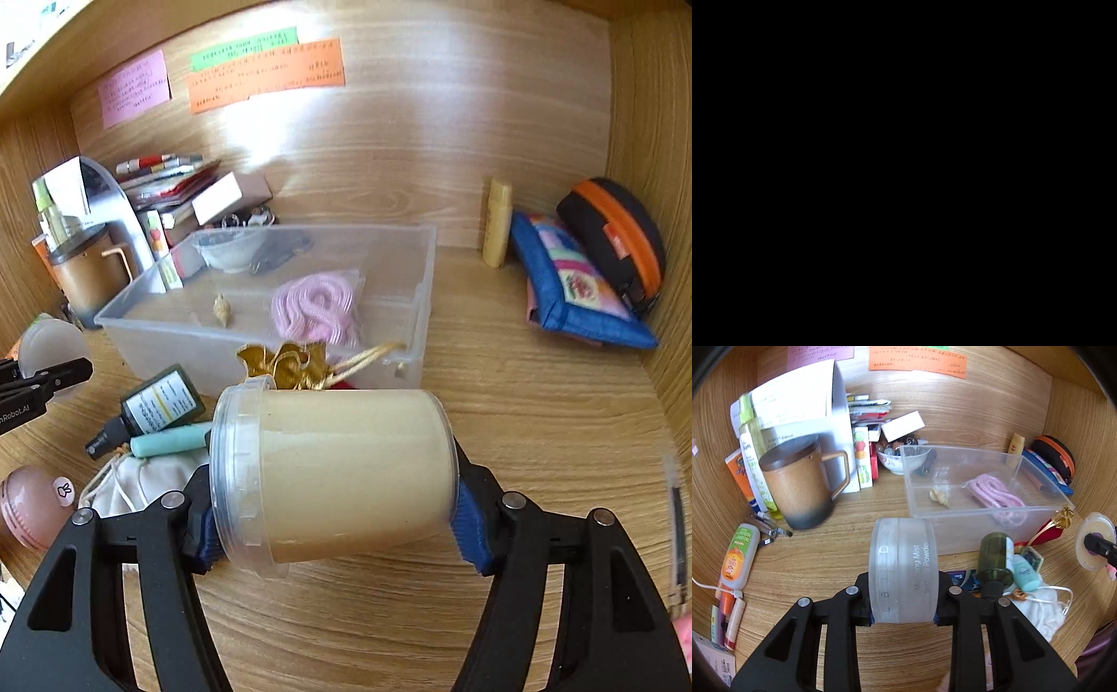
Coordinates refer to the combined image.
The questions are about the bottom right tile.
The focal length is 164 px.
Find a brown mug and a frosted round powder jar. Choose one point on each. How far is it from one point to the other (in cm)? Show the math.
Brown mug: pixel (798, 489), depth: about 16.3 cm
Frosted round powder jar: pixel (903, 572), depth: about 7.2 cm
Offset across the image: about 13.8 cm
Depth offset = 16.3 - 7.2 = 9.1 cm
Straight-line distance = sqrt(offset across the image^2 + depth offset^2) = sqrt(13.8^2 + 9.1^2) = 16.5 cm
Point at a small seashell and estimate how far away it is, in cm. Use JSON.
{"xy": [939, 498], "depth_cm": 24.2}
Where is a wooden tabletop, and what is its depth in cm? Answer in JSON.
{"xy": [811, 564], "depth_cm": 17.0}
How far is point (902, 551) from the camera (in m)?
0.078
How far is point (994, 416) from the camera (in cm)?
30.9
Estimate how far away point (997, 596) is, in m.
0.111
